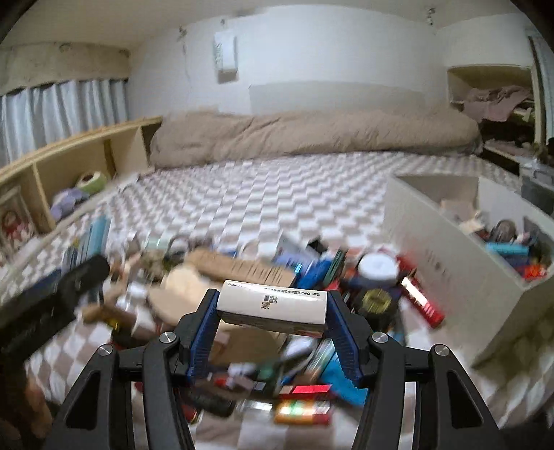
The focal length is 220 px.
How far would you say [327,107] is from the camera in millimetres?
1195

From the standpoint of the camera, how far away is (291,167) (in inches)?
32.94

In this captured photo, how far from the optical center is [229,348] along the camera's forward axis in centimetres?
16.6

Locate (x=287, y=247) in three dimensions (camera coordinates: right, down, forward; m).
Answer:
(0.016, 0.034, 0.342)

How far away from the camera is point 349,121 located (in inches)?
38.22

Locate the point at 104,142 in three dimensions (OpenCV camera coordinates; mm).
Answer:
(-976, -490, 928)

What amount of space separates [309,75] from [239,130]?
560 millimetres

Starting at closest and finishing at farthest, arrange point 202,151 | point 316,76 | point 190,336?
point 190,336 < point 202,151 < point 316,76

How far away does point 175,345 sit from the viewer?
0.066m

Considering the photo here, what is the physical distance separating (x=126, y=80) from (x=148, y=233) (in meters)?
1.414

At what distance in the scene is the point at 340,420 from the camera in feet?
0.419

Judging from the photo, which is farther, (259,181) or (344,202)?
(259,181)

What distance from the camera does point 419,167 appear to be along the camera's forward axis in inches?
29.94

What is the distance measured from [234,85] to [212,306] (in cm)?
139.8

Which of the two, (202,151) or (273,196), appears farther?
(202,151)

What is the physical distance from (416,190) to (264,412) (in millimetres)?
412

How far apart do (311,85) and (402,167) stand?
763mm

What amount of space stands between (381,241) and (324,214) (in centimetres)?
15.0

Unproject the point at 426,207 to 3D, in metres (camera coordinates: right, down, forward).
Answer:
(0.186, -0.024, 0.234)

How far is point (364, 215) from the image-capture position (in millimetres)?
463

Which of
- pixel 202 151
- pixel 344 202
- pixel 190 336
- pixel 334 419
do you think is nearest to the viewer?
pixel 190 336

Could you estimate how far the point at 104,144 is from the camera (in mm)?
938

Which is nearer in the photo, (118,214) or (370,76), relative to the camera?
(118,214)
